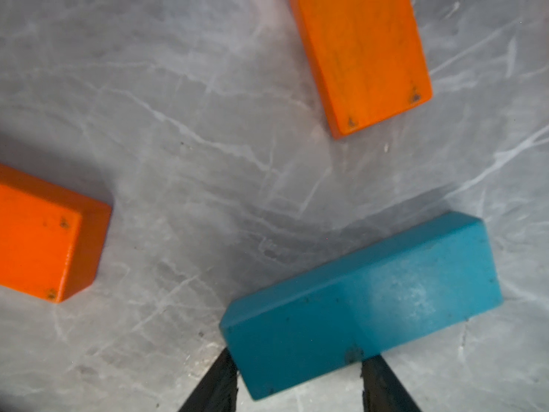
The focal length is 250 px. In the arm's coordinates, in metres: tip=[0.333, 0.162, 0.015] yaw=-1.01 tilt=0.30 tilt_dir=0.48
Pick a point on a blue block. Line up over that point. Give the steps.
Blue block: at (408, 286)
Spot straight below the gripper: (302, 359)
Error right in the image ≈ 0.034 m
Error up in the image ≈ 0.032 m
Image right, in the arm's axes = (cos(yaw), sin(yaw)) = (cos(-1.01), sin(-1.01)) = (0.532, -0.847)
Image up, in the arm's axes = (-sin(yaw), cos(yaw)) = (0.847, 0.532)
Move = error right · image right + error up · image up = 0.034 · (0.532, -0.847) + 0.032 · (0.847, 0.532) = (0.045, -0.012) m
Target = tip + move = (0.333, 0.162) + (0.045, -0.012) = (0.378, 0.150) m
Length of the move = √(0.045² + (-0.012)²) = 0.047 m
Lined up before moving (within 0.02 m)? 0.047 ≥ 0.02, so no
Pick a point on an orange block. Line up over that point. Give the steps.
Orange block: at (28, 227)
Spot straight below the gripper: (302, 359)
Error right in the image ≈ -0.083 m
Error up in the image ≈ 0.051 m
Image right, in the arm's axes = (cos(yaw), sin(yaw)) = (cos(-1.01), sin(-1.01)) = (0.532, -0.847)
Image up, in the arm's axes = (-sin(yaw), cos(yaw)) = (0.847, 0.532)
Move = error right · image right + error up · image up = -0.083 · (0.532, -0.847) + 0.051 · (0.847, 0.532) = (-0.001, 0.097) m
Target = tip + move = (0.333, 0.162) + (-0.001, 0.097) = (0.332, 0.259) m
Length of the move = √((-0.001)² + 0.097²) = 0.097 m
Lined up before moving (within 0.02 m)? 0.097 ≥ 0.02, so no
